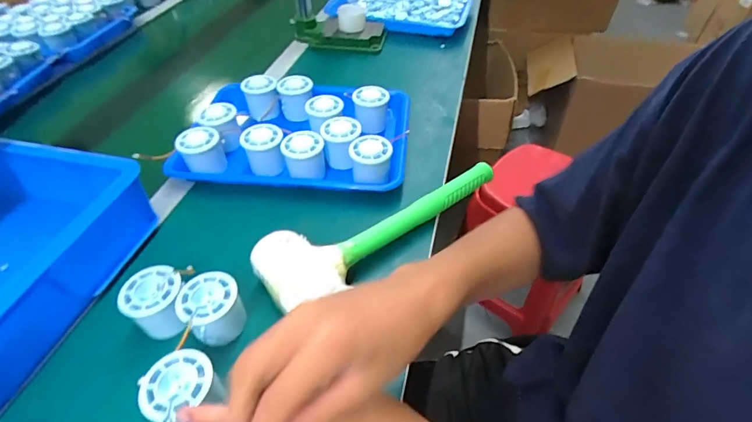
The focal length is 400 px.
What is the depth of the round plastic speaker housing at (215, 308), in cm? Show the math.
Edge pixels: (212, 271), (212, 346)
True size ≈ 7.6 cm
Apparent size = 346 − 271 = 75 px
Depth = focal length × true size / apparent size = 400 × 7.6 / 75 = 40.5 cm
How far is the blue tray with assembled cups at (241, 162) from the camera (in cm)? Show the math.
Edge pixels: (169, 157), (405, 170)
True size ≈ 36.7 cm
Apparent size = √((405 − 169)² + (170 − 157)²) = 236 px
Depth = focal length × true size / apparent size = 400 × 36.7 / 236 = 62.2 cm
